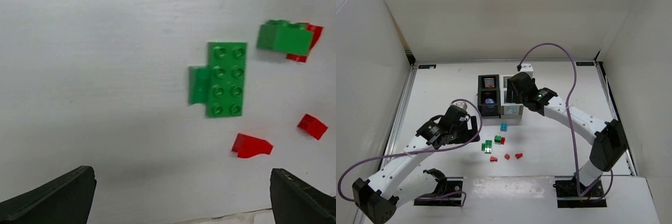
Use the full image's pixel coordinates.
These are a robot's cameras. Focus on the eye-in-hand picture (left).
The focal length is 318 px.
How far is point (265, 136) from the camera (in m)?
0.308
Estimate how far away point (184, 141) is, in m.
0.288
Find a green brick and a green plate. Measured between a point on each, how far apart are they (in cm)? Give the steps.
Green brick: at (284, 36), depth ≈ 24.5 cm
Green plate: at (217, 79), depth ≈ 26.5 cm
Difference across the image ≈ 5.9 cm
Depth difference = 26.5 − 24.5 = 2.0 cm
Straight-line distance = √(difference across the image² + depth difference²) = √(5.9² + 2.0²) = 6.2 cm
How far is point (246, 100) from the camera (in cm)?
29.0
